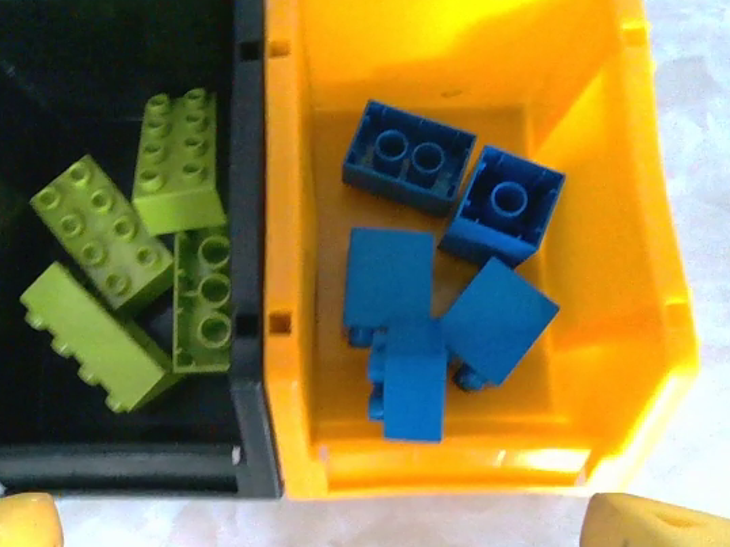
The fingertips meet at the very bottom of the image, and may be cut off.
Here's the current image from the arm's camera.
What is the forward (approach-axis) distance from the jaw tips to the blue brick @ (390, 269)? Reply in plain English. 119 millimetres along the approach axis.
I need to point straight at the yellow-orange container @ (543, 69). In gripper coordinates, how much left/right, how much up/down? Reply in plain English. Go 92 millimetres to the right and 70 millimetres up.
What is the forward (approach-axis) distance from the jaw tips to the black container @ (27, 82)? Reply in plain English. 173 millimetres along the approach axis.
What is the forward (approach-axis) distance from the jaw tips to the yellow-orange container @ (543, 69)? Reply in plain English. 170 millimetres along the approach axis.
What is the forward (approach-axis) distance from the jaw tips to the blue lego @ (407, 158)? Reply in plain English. 170 millimetres along the approach axis.
